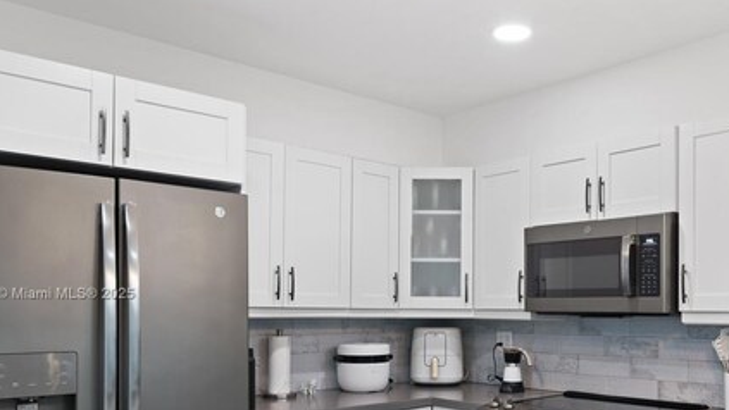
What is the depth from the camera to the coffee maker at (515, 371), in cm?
355.9
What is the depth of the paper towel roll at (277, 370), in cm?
333.8
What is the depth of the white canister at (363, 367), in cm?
354.9
